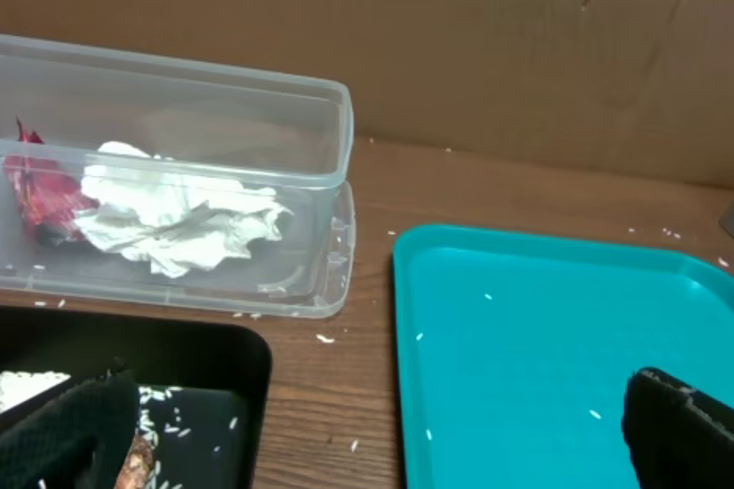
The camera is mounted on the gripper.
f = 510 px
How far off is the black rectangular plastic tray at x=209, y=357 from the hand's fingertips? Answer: about 20.1 cm
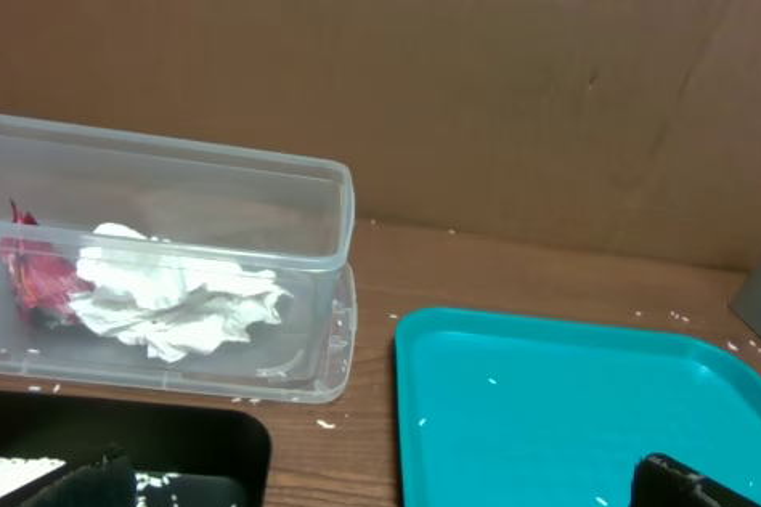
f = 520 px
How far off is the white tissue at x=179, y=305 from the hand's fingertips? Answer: about 26.2 cm
